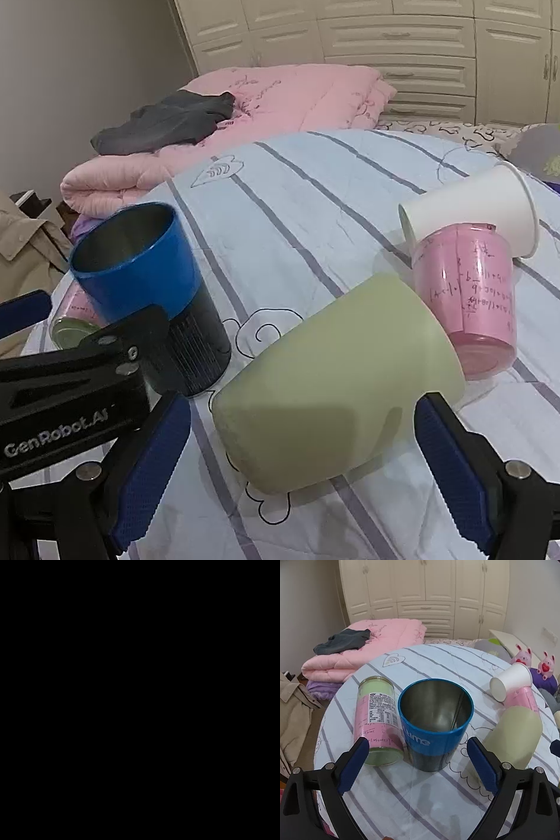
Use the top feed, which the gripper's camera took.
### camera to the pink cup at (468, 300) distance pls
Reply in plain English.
The estimated depth of the pink cup at (468, 300) from the camera is 17cm.

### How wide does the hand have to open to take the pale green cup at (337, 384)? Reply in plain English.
The pale green cup at (337, 384) has a width of 7cm.

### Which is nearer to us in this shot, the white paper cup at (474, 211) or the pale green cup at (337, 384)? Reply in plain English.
Weighing the white paper cup at (474, 211) against the pale green cup at (337, 384) for camera distance, the nearer is the pale green cup.

